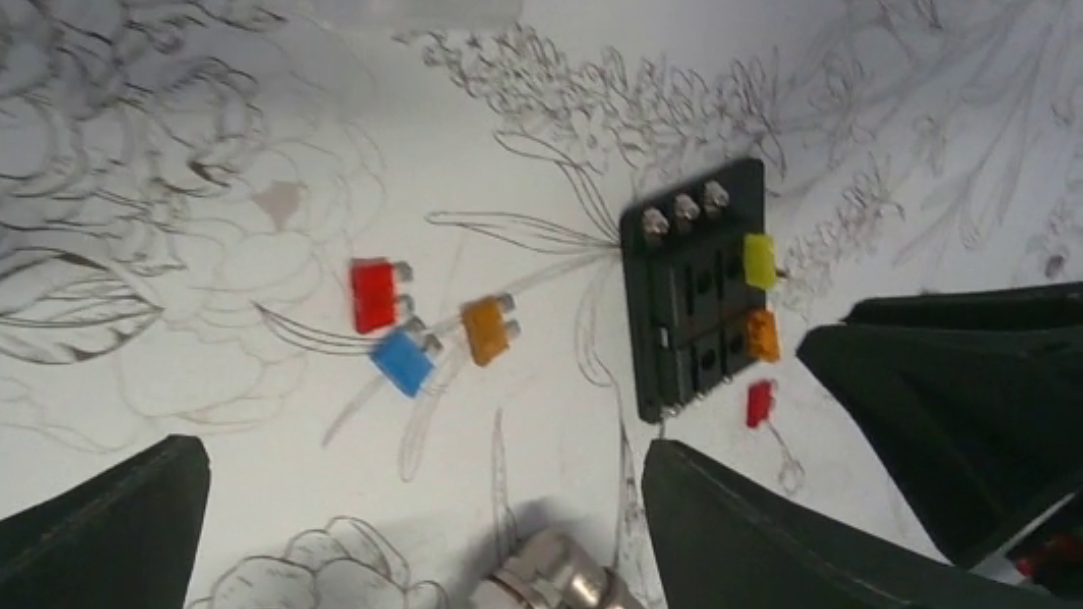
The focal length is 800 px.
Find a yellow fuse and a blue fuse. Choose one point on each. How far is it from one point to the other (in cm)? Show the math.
Yellow fuse: at (760, 247), depth ~ 27.6 cm
Blue fuse: at (402, 355), depth ~ 23.7 cm
Gap in the image plane ~ 12.9 cm
Depth gap = 27.6 - 23.7 = 3.9 cm
Straight-line distance = sqrt(gap in the image plane**2 + depth gap**2) = sqrt(12.9**2 + 3.9**2) = 13.5 cm
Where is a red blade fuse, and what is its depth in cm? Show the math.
Location: (379, 302)
Edges: (379, 260), (383, 329)
Span in pixels = sqrt((383 - 379)**2 + (329 - 260)**2) = 69 px
True span ~ 2.0 cm
Depth = focal length * true span / span in pixels = 800 * 2.0 / 69 = 23.2 cm
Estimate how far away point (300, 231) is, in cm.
21.2
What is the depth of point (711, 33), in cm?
27.0
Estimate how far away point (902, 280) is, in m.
0.382
